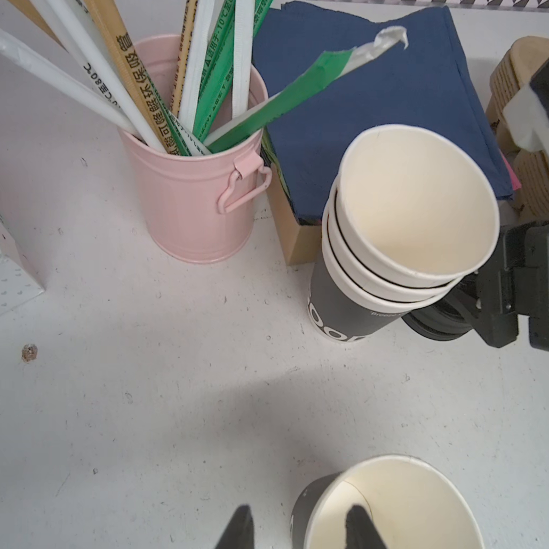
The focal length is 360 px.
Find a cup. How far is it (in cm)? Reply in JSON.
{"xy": [415, 200], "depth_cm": 21.0}
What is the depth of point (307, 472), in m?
0.267
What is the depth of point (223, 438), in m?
0.264
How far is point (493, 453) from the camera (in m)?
0.302
